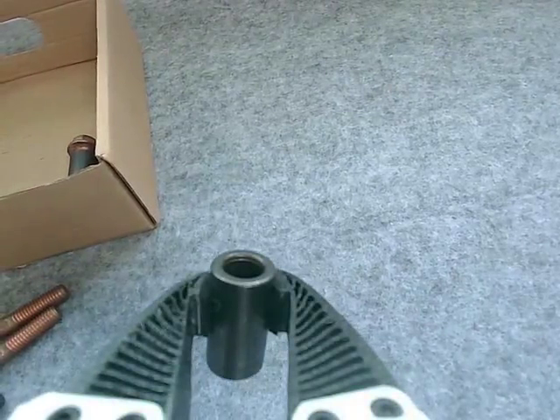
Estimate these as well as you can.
> Distance from the spot at pixel (379, 143) to the black sleeve located at (237, 308)?
A: 115.7 cm
B: 32.1 cm
C: 60.9 cm
D: 16.9 cm
D
> farther from camera: the spot at pixel (379, 143) than the black sleeve located at (237, 308)?
A: No
B: Yes
B
> Give me the direct distance from the spot at pixel (277, 373) to the spot at pixel (58, 71).
A: 18.8 cm
B: 29.3 cm
B
> How much is the distance from the spot at pixel (45, 43) to the spot at pixel (80, 320)?
A: 12.6 cm
B: 22.2 cm
B
> Which sits in front relative to the camera, the spot at pixel (80, 320) or the spot at pixel (45, 43)?
A: the spot at pixel (45, 43)
B: the spot at pixel (80, 320)
B
> Say the depth of the spot at pixel (45, 257).
A: 22.4 cm
B: 45.8 cm
A
> Does the camera see the spot at pixel (277, 373) from a shorter distance than the spot at pixel (279, 92)?
A: No
B: Yes
B
> please estimate depth for the spot at pixel (58, 71)
A: 47.9 cm
B: 32.0 cm
B
